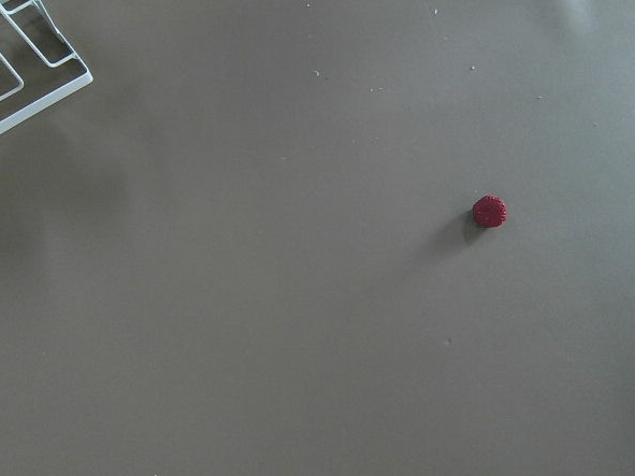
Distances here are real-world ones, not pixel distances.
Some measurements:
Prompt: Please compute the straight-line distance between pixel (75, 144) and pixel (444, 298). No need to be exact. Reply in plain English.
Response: Close to 15 inches.

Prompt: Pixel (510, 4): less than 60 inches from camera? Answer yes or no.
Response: yes

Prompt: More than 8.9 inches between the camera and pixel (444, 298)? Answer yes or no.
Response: yes

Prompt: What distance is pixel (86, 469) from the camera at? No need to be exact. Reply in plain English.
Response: Maybe 16 inches.

